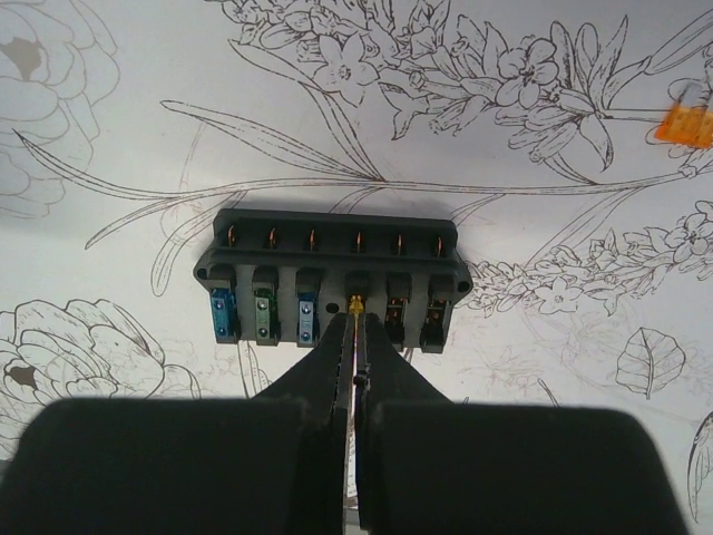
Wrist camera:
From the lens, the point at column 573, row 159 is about 16.2 cm away.
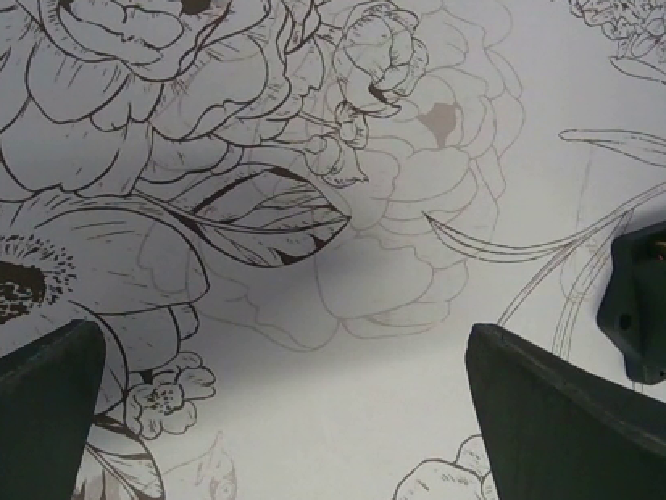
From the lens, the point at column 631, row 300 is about 21.9 cm away.
